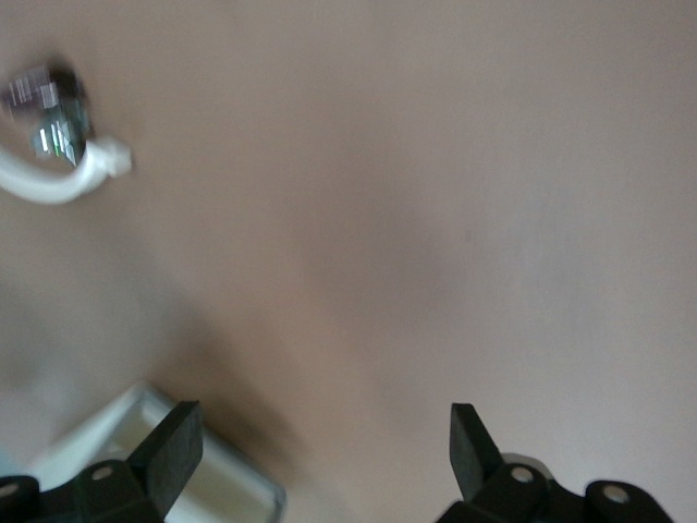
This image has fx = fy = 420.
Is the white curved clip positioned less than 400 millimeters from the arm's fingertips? yes
